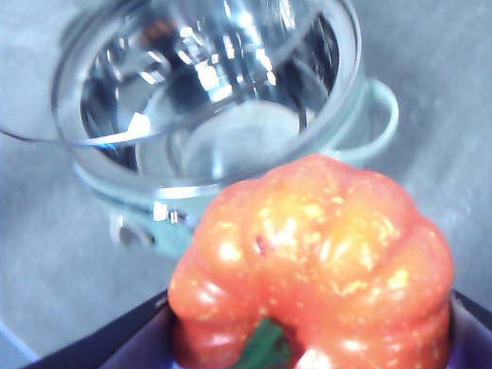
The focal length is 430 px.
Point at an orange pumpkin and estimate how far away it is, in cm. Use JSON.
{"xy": [317, 301], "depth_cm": 9.3}
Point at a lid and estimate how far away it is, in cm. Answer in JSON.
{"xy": [161, 73], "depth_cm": 42.6}
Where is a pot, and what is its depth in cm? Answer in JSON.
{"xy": [285, 129], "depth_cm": 42.3}
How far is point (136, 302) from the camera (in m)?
0.389
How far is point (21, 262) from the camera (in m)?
0.422
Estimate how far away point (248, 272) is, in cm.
9.5
